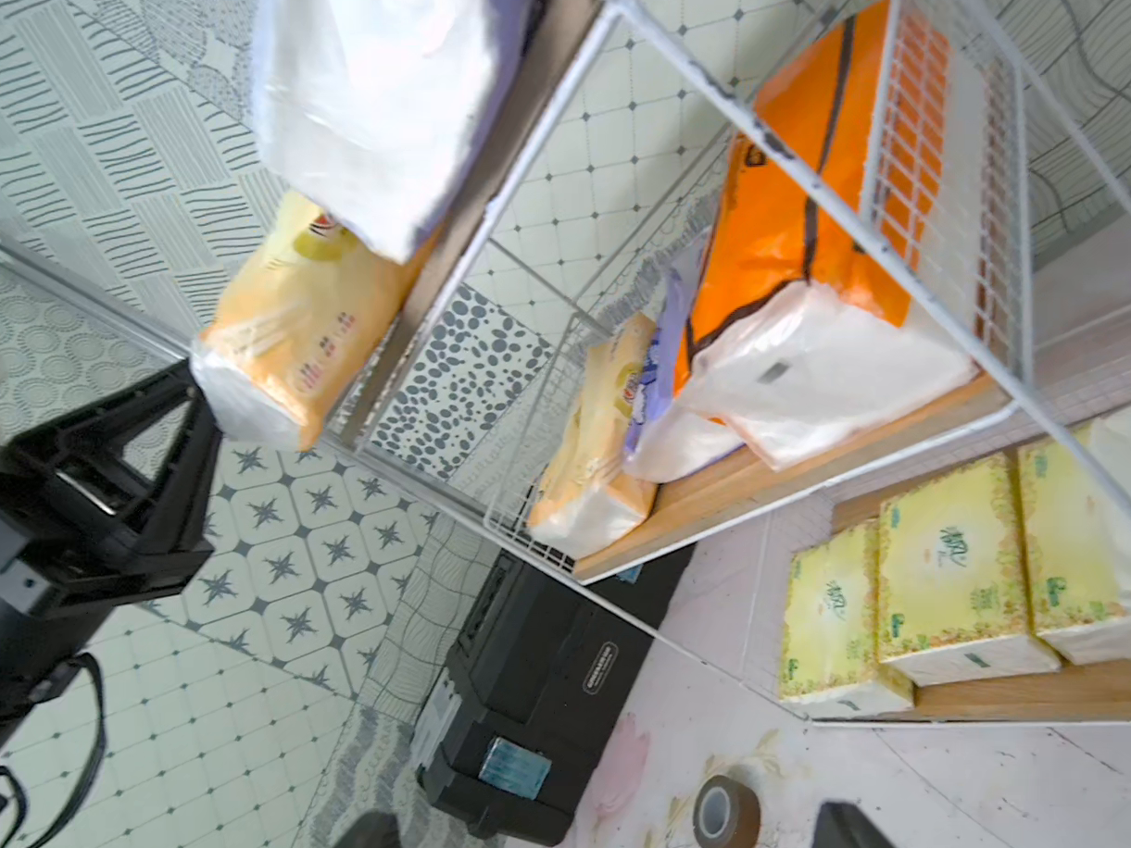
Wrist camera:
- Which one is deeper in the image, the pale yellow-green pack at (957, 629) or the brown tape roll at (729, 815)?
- The brown tape roll.
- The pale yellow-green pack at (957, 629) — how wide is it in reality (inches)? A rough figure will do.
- 3 in.
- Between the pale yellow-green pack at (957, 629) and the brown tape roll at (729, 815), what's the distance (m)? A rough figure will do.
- 0.25 m.
